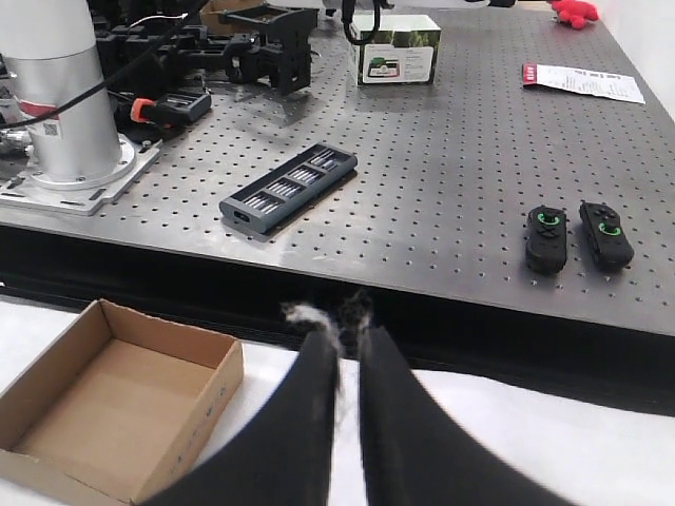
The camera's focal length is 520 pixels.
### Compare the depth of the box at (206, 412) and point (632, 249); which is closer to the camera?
The box at (206, 412) is closer to the camera.

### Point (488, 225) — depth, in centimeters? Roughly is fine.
The depth is 61 cm.

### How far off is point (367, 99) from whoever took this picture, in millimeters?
About 887 mm from the camera.

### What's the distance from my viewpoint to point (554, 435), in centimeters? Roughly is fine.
Roughly 45 cm from the viewpoint.

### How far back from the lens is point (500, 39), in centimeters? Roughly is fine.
I'd say 121 cm.

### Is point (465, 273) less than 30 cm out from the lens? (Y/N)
N

